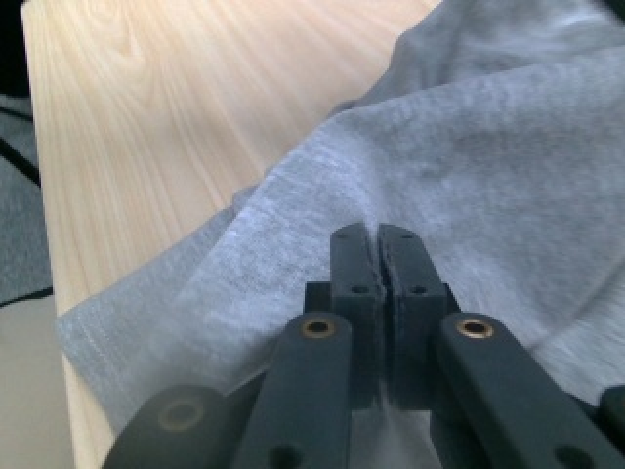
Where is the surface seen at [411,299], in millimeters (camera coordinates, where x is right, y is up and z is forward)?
(18, -12, 78)

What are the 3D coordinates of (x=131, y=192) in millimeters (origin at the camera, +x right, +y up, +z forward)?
(-95, 22, 229)

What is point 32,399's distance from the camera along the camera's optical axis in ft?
0.775

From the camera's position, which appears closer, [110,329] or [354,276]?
[354,276]

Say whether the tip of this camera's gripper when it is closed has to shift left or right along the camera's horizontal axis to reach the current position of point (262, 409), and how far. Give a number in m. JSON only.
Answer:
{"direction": "left", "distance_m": 0.021}

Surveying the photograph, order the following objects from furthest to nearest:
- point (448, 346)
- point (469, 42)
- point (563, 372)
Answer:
point (469, 42) > point (563, 372) > point (448, 346)

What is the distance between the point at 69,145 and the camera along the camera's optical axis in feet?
0.864

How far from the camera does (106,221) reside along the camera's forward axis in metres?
0.221

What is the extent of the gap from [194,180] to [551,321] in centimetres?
17.6

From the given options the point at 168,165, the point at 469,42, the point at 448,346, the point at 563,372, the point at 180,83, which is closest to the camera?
the point at 448,346

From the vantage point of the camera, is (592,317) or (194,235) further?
(194,235)

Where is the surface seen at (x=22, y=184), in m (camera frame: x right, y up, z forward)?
(-0.859, 0.148, 1.300)

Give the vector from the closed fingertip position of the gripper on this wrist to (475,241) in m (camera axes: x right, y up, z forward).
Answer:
(0.045, 0.004, 0.040)

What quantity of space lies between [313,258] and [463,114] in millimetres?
84

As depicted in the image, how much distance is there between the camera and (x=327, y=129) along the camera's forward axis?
6.36 inches

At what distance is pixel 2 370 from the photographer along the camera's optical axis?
250 mm

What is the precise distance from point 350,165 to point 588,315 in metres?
0.093

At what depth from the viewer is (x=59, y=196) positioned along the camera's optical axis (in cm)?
23.9

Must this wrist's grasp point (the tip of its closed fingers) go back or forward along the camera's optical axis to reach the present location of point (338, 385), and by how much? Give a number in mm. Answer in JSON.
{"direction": "back", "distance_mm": 54}

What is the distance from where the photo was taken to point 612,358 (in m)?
0.113

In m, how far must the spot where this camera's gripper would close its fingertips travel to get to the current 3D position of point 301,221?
0.036

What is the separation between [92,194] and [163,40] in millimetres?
147

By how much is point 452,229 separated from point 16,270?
124.7 cm

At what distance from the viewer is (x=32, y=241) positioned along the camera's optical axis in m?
1.157

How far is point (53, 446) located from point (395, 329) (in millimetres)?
220

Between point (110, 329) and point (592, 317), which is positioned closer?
point (592, 317)

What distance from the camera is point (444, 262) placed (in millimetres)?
147
